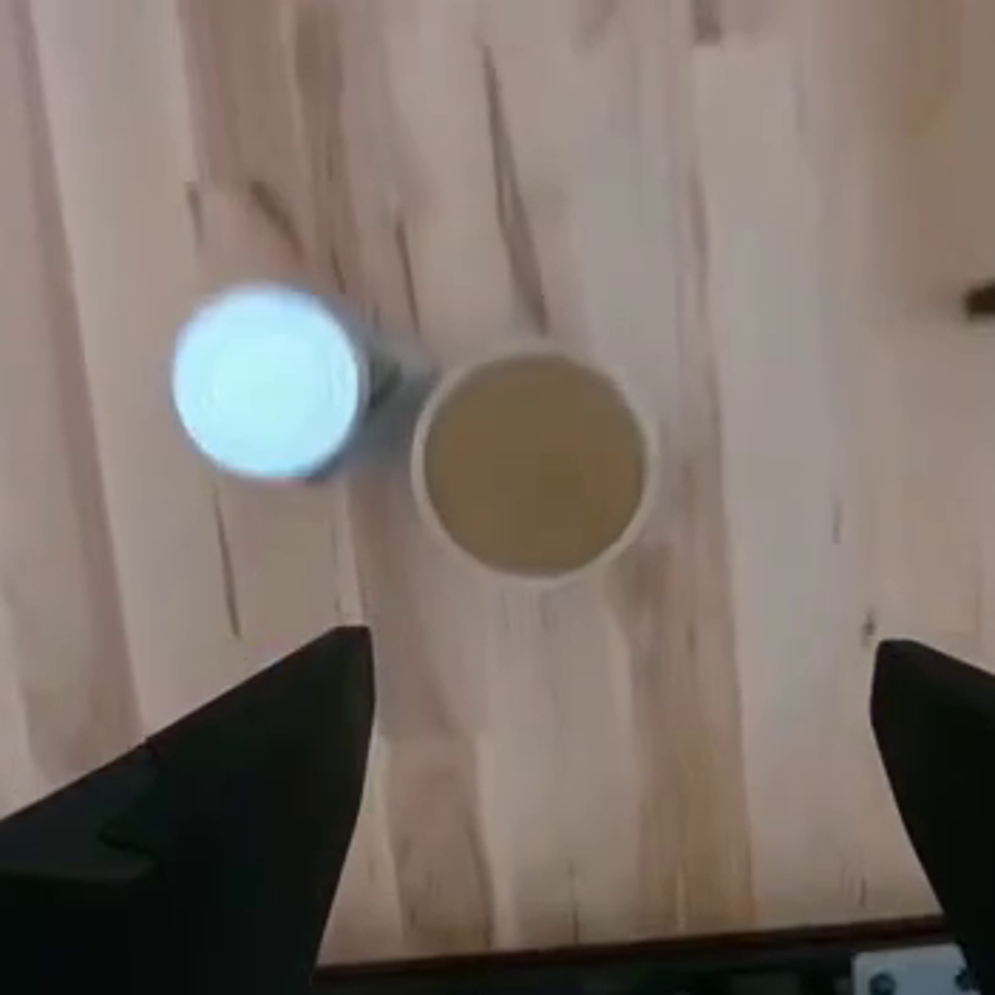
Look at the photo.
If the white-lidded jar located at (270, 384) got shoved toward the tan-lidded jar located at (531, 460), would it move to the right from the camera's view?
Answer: yes
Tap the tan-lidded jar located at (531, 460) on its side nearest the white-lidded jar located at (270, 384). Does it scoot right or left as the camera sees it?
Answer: right
